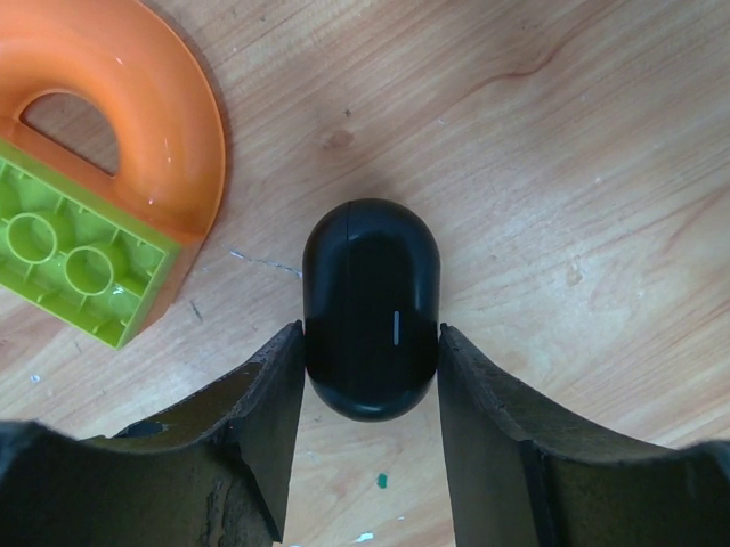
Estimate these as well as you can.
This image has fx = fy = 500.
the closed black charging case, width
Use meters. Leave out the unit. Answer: 0.038
